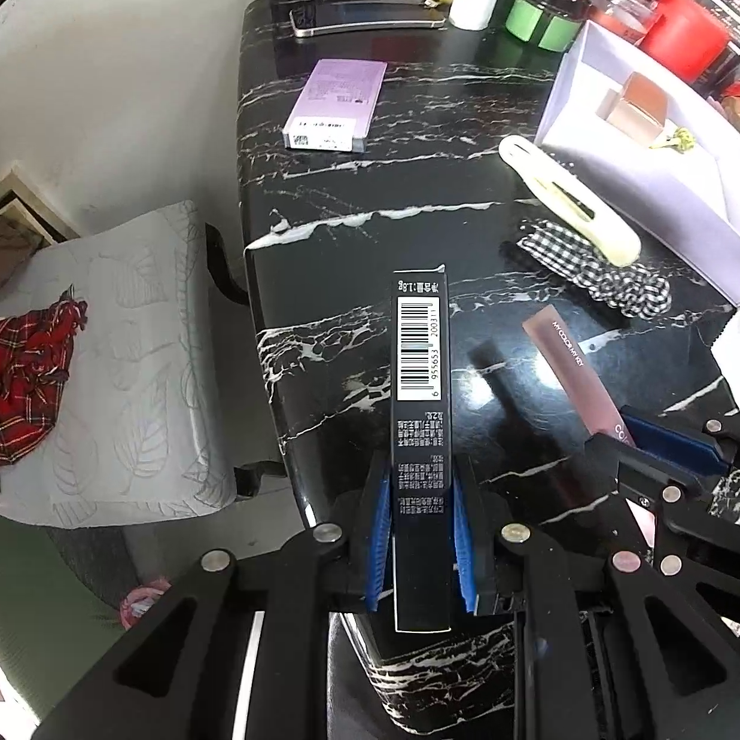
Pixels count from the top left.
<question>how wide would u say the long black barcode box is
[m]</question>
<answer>0.017 m</answer>
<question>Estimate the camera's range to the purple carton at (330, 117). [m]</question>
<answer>0.175 m</answer>
